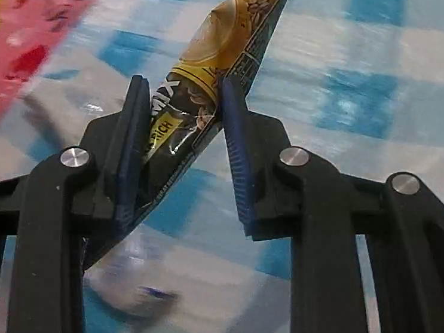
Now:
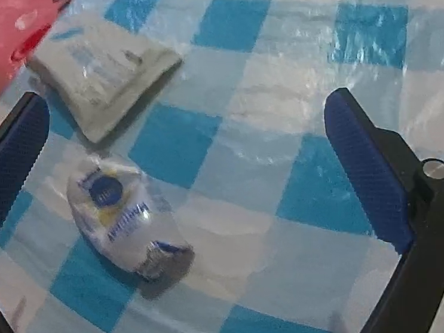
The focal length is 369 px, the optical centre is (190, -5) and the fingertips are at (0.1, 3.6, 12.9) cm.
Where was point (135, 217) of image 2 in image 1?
[125, 264]
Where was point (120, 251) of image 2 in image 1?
[111, 292]
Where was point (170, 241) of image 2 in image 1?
[157, 287]
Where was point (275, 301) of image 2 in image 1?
out of view
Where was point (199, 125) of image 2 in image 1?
[189, 179]
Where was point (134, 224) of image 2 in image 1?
[125, 270]
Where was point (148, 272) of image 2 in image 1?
[135, 311]
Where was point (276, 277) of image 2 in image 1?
[253, 322]
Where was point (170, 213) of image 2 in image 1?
[158, 261]
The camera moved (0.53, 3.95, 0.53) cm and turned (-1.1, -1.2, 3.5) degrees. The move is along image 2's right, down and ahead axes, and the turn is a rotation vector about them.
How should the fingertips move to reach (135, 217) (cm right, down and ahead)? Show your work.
Same point in image 1: (125, 264)
Lens distortion: too large to triangulate
Depth ~ 18.2 cm
Right of the camera ~ -3.2 cm
Down from the camera ~ 12.7 cm
From the fingertips = (right, down, depth) - fingertips = (-3.2, 12.7, 18.2) - (0.1, 3.6, 12.9) = (-3.3, 9.1, 5.3) cm
Is that point where the fingertips would close? no
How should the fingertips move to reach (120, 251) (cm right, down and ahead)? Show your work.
Same point in image 1: (111, 292)
Lens distortion: too large to triangulate
Depth ~ 16.8 cm
Right of the camera ~ -4.0 cm
Down from the camera ~ 14.4 cm
From the fingertips = (right, down, depth) - fingertips = (-4.0, 14.4, 16.8) - (0.1, 3.6, 12.9) = (-4.1, 10.8, 3.9) cm
Is that point where the fingertips would close? no
